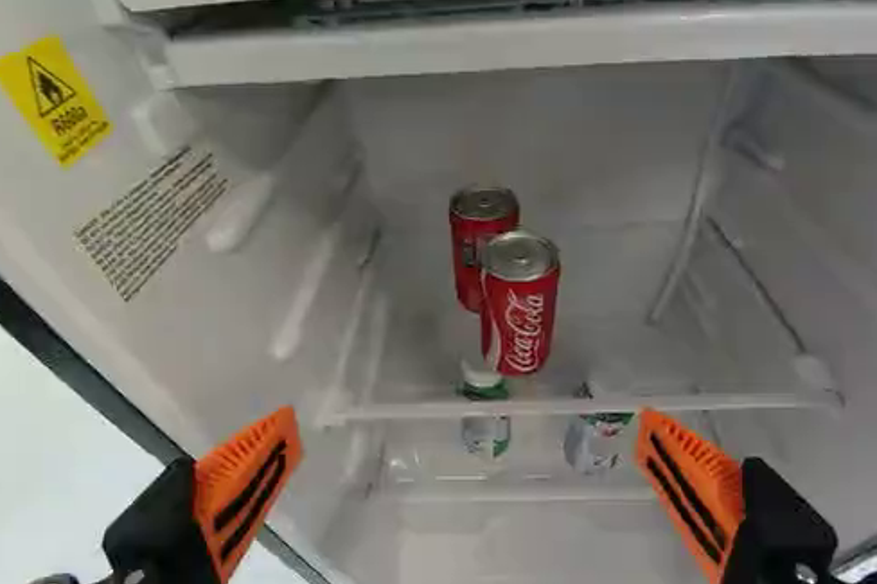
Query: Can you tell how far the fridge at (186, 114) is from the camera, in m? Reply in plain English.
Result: The camera sees the fridge at (186, 114) at a depth of 0.193 metres.
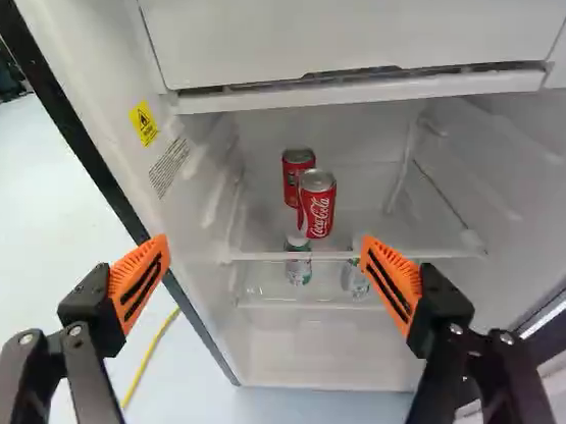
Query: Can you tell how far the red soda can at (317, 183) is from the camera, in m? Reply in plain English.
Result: The camera sees the red soda can at (317, 183) at a depth of 0.347 metres.
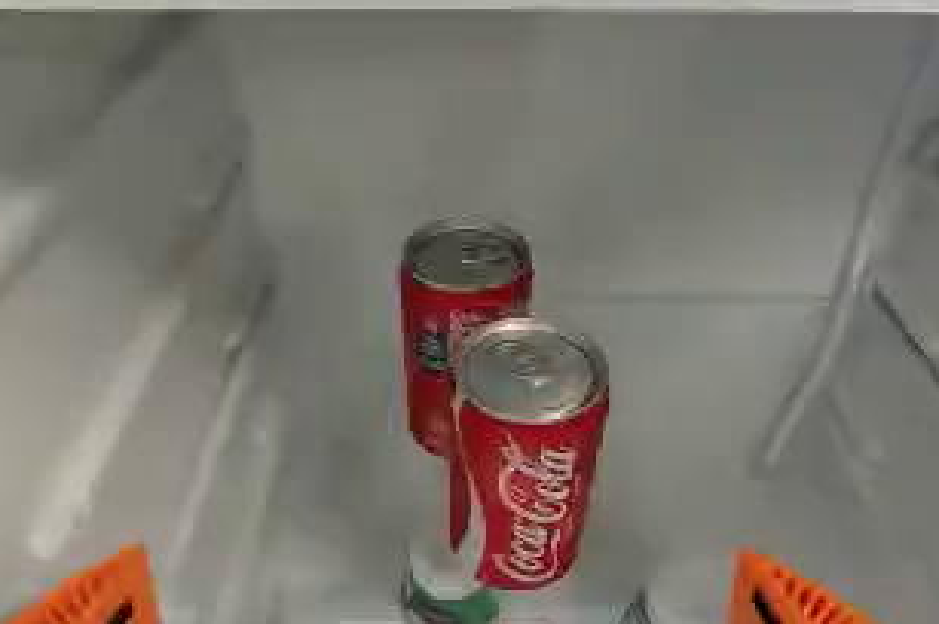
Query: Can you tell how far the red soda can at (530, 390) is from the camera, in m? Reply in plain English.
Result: The camera sees the red soda can at (530, 390) at a depth of 0.250 metres.
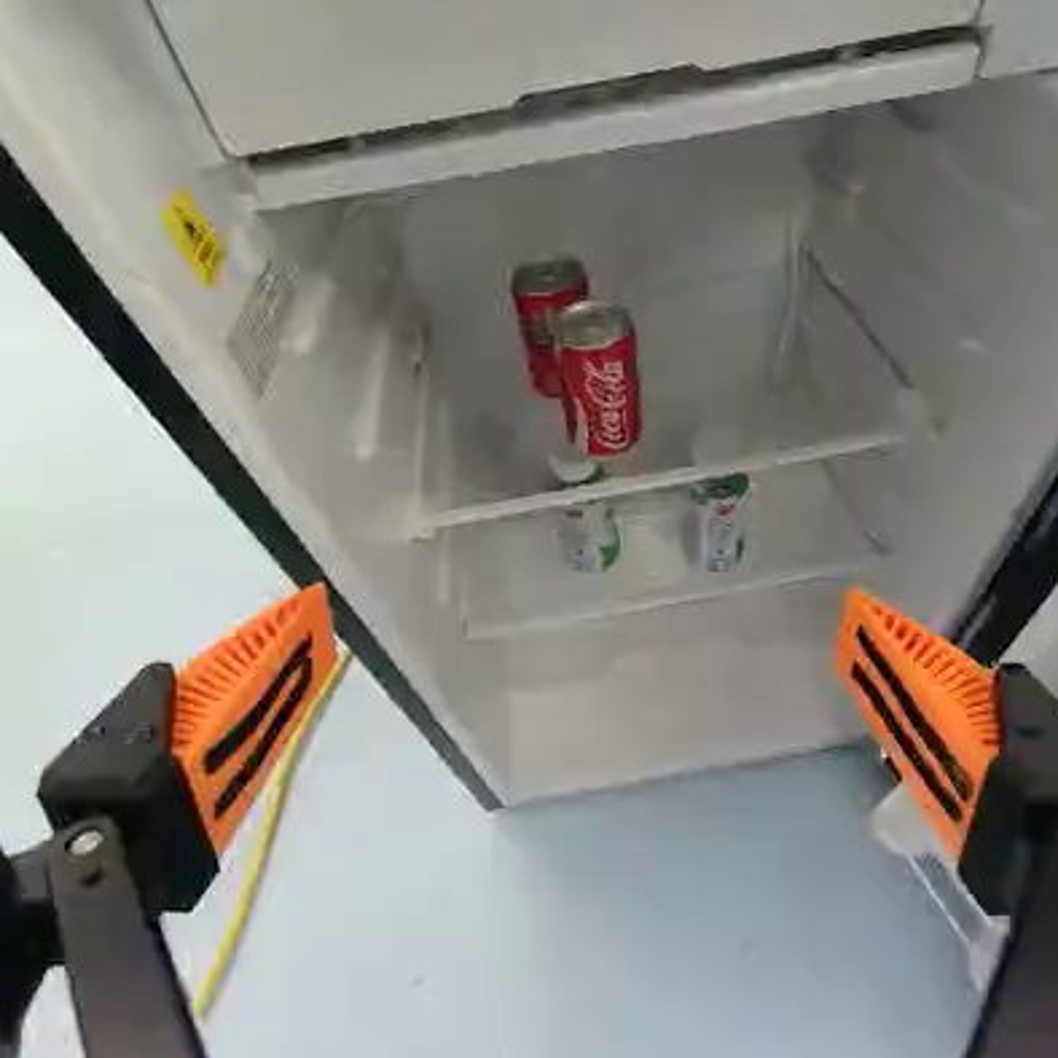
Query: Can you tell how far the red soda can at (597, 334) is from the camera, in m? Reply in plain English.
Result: The camera sees the red soda can at (597, 334) at a depth of 0.419 metres.
